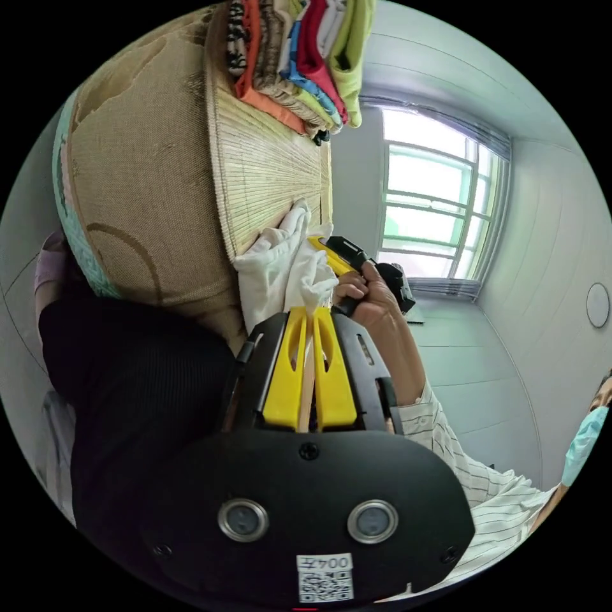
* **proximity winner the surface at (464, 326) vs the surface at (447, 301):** surface at (464, 326)
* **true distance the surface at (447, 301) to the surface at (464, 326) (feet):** 3.8
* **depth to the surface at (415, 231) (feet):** 13.3
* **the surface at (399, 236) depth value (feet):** 14.1
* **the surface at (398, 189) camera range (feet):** 11.2
